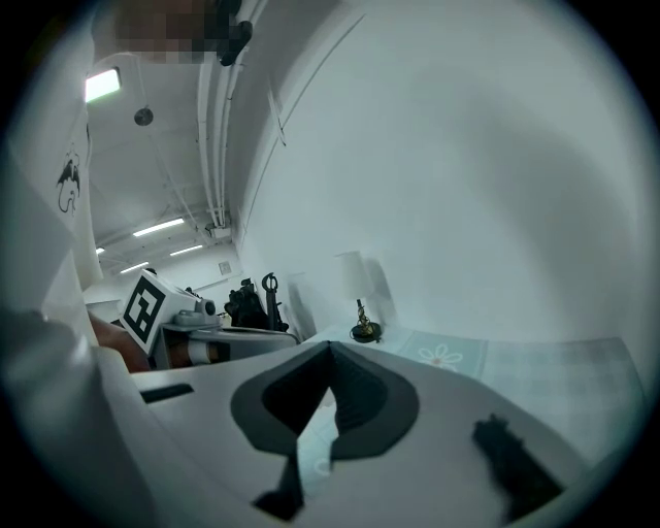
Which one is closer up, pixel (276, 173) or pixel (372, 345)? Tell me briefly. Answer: That's pixel (372, 345).
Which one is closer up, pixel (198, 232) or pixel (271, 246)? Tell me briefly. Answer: That's pixel (271, 246).
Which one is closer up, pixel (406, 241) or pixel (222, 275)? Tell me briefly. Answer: That's pixel (406, 241).
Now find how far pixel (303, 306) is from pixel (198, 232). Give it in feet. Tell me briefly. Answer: 15.2 ft or so.
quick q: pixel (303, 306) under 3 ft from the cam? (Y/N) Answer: N
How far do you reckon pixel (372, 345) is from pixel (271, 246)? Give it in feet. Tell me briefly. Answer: roughly 5.0 ft
